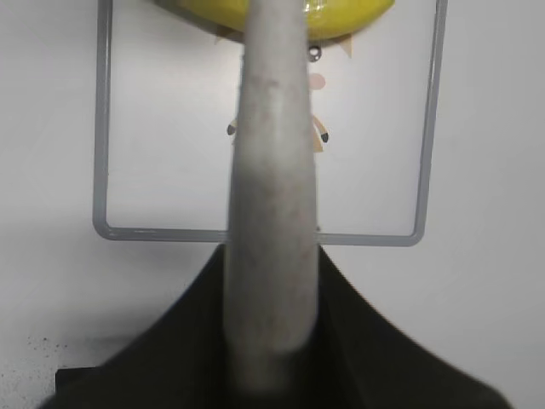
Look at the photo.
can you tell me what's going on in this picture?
a long greyish shape with a dark base runs up the middle, close to the camera and out of focus. behind it is a white board with a grey rim and a little cartoon print, lying on a pale surface. a shiny yellow object that looks like a banana is at the top, partly cut off.

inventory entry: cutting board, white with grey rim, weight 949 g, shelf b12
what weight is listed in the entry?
949 g

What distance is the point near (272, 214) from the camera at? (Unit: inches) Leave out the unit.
3.3

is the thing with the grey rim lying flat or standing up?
it's lying flat on the surface.

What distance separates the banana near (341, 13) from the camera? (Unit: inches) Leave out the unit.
9.7

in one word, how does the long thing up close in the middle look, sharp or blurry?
blurry

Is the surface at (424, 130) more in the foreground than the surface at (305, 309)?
no

